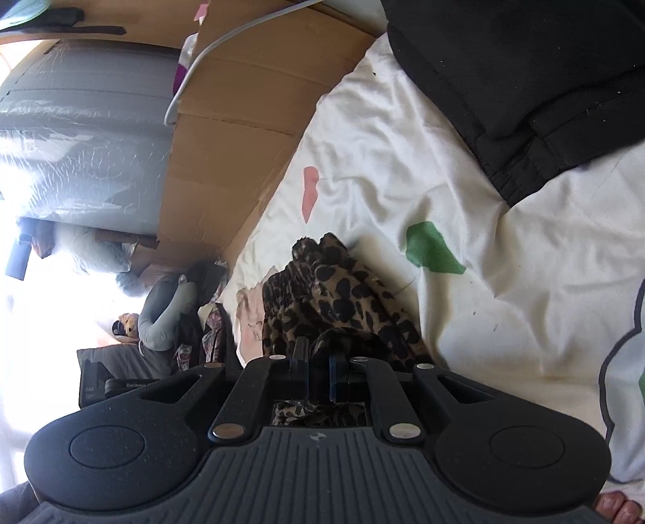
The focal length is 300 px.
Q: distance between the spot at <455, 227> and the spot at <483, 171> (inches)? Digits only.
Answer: 1.7
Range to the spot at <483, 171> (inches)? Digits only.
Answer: 6.6
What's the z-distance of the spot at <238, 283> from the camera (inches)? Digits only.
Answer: 24.4
